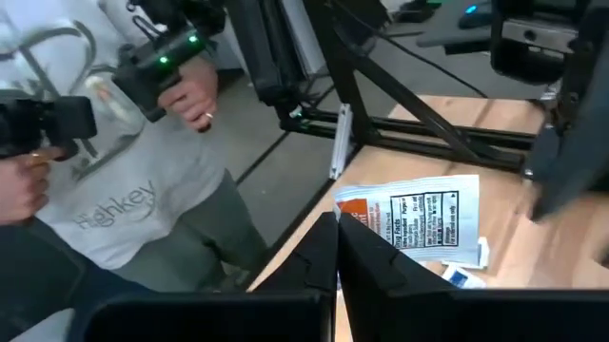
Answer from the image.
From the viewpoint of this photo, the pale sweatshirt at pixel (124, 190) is 25.5 inches away.
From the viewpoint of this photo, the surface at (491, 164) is 19.6 inches away.
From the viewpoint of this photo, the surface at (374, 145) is 26.6 inches away.
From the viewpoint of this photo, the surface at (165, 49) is 15.0 inches away.
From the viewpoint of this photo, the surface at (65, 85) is 20.3 inches away.
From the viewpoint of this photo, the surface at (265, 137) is 109.1 inches away.
